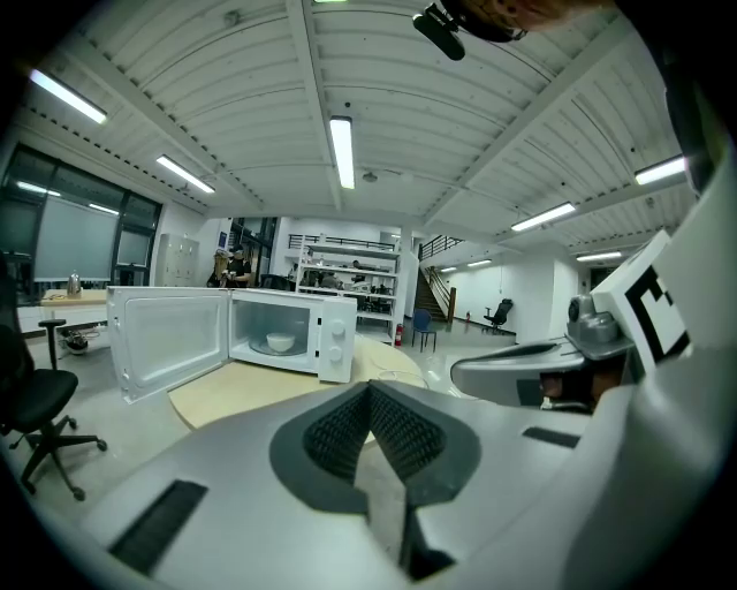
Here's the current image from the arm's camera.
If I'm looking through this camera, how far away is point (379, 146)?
The camera is separated from point (379, 146) by 1.83 m.
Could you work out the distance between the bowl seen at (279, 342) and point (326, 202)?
Between the bowl seen at (279, 342) and point (326, 202), the distance is 3.70 m.
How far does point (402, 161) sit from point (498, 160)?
The straight-line distance between point (498, 160) and point (402, 161) is 1.25 m.
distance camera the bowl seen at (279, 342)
The bowl seen at (279, 342) is at a depth of 0.55 m.
